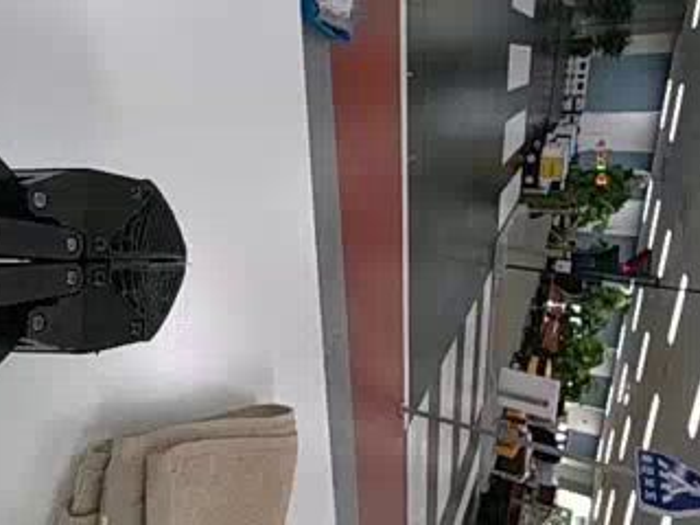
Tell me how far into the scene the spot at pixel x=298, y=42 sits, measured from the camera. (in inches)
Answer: 16.3 in
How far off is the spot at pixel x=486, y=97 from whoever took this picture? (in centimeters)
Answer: 506.9 cm
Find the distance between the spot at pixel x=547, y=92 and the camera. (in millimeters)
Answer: 10278 mm
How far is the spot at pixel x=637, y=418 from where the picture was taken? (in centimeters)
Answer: 930.4 cm
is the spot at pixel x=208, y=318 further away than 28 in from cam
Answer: nope
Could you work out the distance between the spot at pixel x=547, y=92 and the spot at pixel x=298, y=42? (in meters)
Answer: 11.326 m
